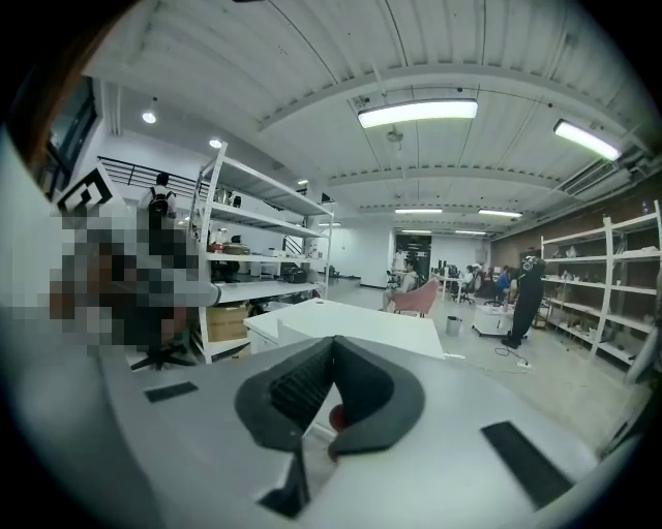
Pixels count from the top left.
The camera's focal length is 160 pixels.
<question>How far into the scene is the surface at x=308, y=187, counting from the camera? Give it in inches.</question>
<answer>121.4</answer>
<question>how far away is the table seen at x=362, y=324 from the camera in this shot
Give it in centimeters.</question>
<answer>72.6</answer>
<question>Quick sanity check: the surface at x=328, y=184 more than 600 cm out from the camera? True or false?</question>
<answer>False</answer>
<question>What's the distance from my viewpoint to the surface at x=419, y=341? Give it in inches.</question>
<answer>21.9</answer>
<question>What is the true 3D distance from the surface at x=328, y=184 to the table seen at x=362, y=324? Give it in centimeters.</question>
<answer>348.2</answer>
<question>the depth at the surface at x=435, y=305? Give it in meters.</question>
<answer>3.803</answer>
